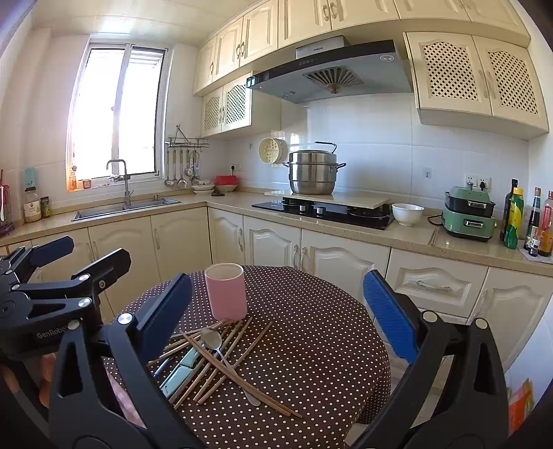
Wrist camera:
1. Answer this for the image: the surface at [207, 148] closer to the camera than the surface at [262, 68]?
No.
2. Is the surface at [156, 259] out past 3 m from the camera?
No.
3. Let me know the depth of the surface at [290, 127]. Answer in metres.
1.63 m.
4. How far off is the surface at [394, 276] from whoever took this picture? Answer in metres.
0.72 m.
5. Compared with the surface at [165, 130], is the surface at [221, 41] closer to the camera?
Yes.
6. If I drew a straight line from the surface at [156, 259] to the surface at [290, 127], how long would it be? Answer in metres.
1.41 m.
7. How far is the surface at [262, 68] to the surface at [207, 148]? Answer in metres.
1.08 m.
